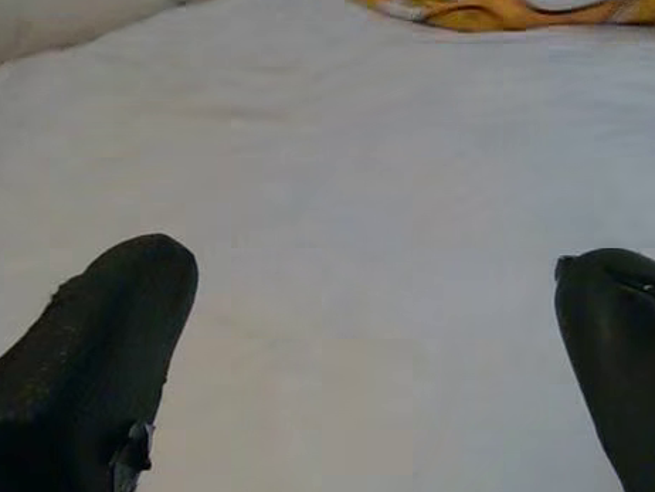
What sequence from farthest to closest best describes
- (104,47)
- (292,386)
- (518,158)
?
(104,47) > (518,158) > (292,386)

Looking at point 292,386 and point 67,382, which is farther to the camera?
point 292,386

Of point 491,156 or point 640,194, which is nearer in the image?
point 640,194

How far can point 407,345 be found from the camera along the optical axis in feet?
1.186

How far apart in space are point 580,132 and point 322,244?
252mm

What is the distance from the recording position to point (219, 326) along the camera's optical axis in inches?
15.73

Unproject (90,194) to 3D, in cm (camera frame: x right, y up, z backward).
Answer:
(-23.9, 5.1, -57.8)

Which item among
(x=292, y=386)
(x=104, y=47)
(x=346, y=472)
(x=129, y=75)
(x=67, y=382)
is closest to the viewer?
(x=67, y=382)

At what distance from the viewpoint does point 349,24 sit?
82.8 cm

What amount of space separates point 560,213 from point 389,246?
13.0 cm

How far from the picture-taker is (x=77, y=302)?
0.248 feet

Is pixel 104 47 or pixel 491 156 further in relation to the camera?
pixel 104 47

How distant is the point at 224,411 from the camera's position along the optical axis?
1.130 feet

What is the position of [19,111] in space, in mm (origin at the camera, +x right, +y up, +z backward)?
(-440, 192, -815)

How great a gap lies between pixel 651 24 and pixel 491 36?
0.173 m

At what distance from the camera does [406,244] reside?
434 mm

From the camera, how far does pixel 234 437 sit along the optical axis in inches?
13.03

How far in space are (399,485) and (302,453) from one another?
5.4 cm

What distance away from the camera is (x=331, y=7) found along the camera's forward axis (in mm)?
899

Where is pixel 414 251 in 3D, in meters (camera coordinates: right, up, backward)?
(0.063, -0.005, -0.425)

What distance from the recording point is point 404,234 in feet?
1.454

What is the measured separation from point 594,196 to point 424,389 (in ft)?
0.703

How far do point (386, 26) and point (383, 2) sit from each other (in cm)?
7.1
